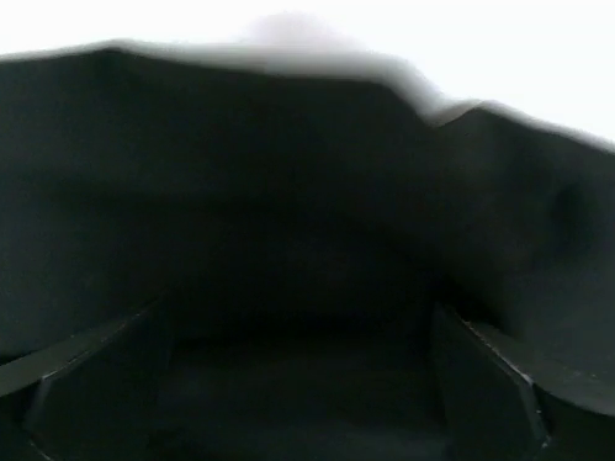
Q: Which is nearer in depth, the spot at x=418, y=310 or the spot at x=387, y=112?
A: spot at x=387, y=112
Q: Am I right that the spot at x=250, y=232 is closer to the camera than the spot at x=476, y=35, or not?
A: no
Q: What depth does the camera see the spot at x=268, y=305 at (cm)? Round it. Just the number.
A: 14
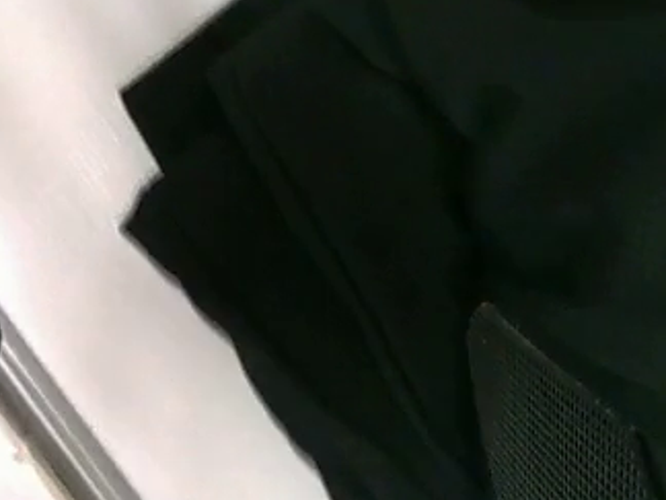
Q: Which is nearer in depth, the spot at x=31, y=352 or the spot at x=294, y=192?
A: spot at x=294, y=192
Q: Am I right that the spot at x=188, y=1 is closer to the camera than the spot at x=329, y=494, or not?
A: yes
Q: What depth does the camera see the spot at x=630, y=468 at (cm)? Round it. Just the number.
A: 9
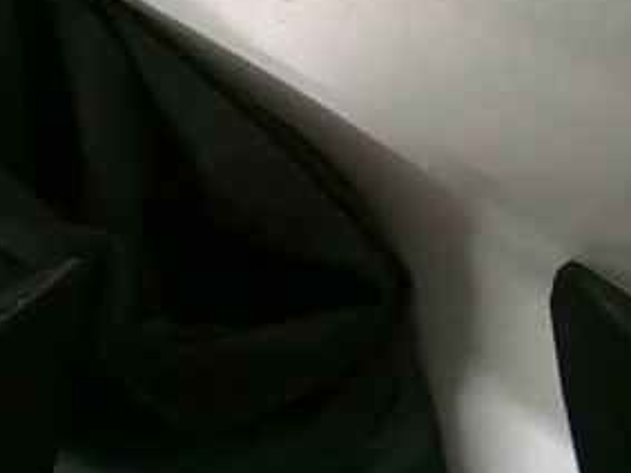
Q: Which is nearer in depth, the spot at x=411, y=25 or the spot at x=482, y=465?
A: spot at x=411, y=25
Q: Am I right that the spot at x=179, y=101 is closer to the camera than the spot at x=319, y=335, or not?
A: no
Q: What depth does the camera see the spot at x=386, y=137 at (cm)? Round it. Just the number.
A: 15
